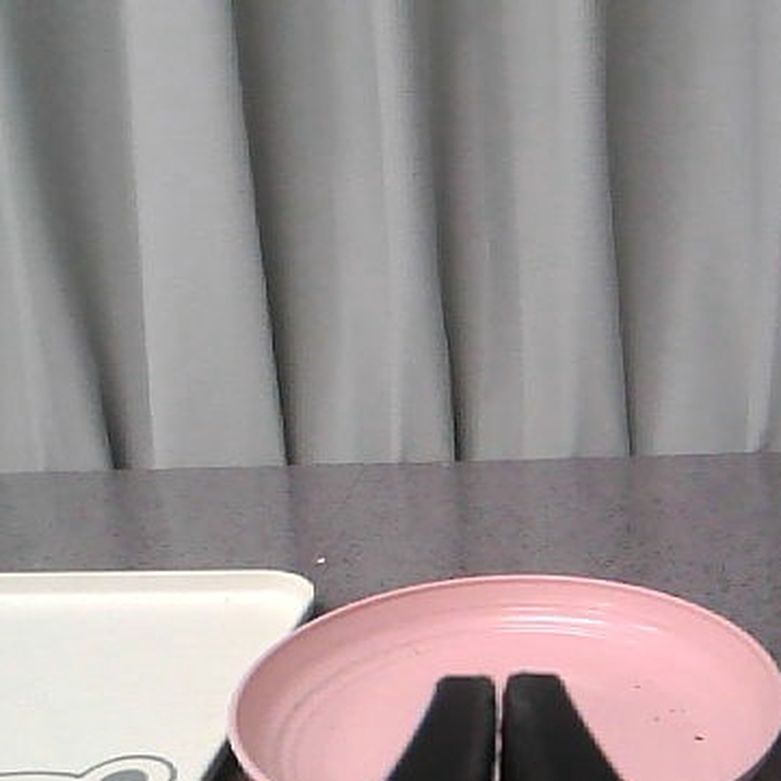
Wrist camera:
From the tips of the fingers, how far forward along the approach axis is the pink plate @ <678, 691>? 10.5 inches in the pointing direction.
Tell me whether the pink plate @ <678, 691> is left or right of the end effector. For the pink plate @ <678, 691>, it's right.
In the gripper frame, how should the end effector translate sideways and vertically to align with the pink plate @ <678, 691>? Shift 2.9 inches right and 6.2 inches down.
